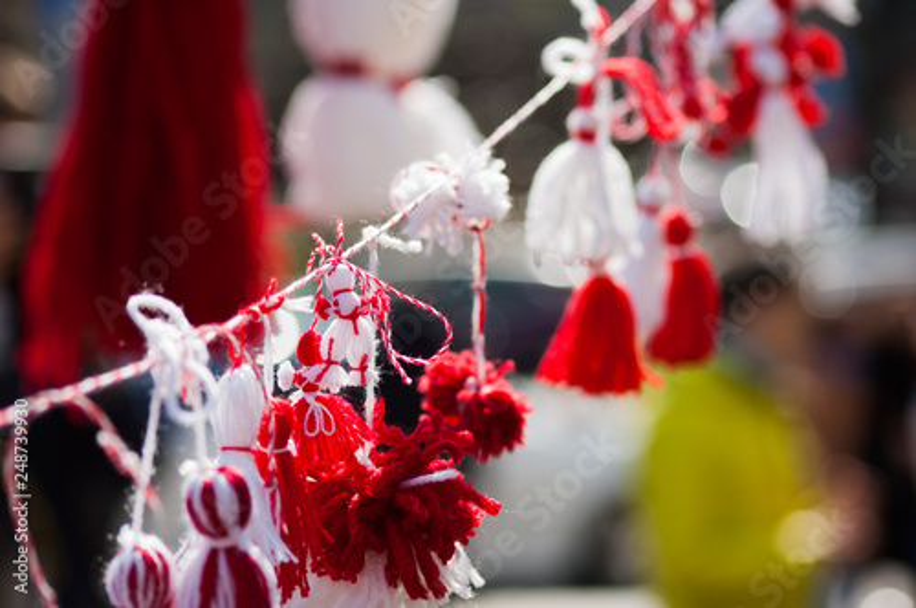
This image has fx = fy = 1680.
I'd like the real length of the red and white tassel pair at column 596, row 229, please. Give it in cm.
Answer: Roughly 12.0 cm at its longest.
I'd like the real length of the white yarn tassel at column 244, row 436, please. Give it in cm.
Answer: Roughly 5.3 cm at its longest.
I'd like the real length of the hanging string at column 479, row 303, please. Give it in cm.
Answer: Roughly 5.0 cm at its longest.
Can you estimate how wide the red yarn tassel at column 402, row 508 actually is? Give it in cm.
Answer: Probably around 5.5 cm.
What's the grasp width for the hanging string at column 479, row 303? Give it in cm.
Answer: 0.4 cm wide.
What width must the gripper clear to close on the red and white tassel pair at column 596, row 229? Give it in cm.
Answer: About 3.6 cm across.
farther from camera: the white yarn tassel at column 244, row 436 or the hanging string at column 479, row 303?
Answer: The hanging string is further away.
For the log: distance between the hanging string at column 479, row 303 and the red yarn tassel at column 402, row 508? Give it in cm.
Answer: Close to 8.7 cm.
